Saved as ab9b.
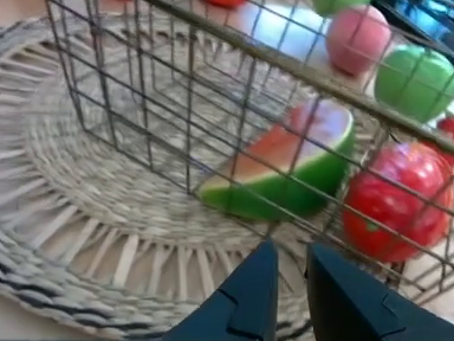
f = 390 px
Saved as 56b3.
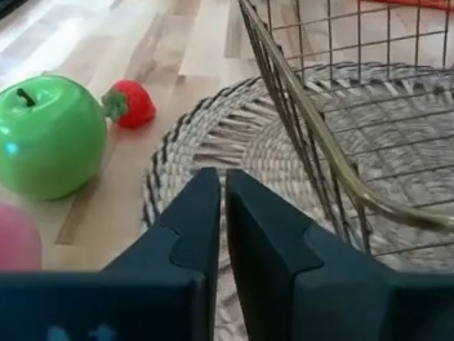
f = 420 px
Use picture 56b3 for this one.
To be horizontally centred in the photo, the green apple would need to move right.
